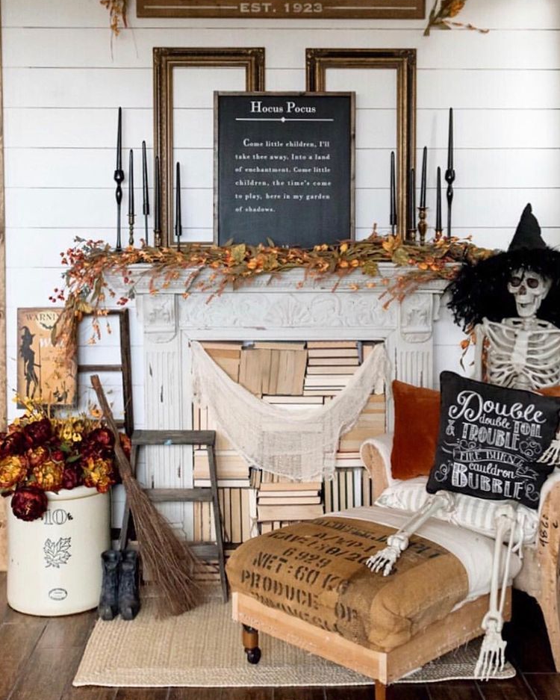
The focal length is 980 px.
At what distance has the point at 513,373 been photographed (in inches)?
137

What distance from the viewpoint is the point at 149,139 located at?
3.91 meters

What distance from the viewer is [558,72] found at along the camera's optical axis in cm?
390

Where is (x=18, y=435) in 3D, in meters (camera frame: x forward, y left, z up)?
(3.60, 0.96, -0.31)

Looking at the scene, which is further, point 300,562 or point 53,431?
point 53,431

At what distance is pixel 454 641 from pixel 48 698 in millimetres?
1221

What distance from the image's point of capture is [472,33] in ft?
12.7

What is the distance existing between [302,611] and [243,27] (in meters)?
2.29

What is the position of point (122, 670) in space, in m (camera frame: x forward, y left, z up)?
(3.10, 0.49, -1.00)

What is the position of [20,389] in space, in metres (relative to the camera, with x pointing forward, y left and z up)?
(3.97, 1.05, -0.16)

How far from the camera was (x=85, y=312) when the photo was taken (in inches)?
154

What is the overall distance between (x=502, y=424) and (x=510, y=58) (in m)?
1.60

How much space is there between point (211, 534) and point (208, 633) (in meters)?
0.62

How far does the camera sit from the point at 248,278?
378cm

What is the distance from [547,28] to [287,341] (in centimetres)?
163

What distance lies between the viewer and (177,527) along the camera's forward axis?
3.98 metres

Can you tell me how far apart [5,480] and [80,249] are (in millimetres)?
965

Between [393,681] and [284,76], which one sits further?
[284,76]

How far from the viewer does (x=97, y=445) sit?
3670 millimetres

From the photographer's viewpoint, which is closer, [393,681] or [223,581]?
[393,681]

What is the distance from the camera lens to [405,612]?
2667mm
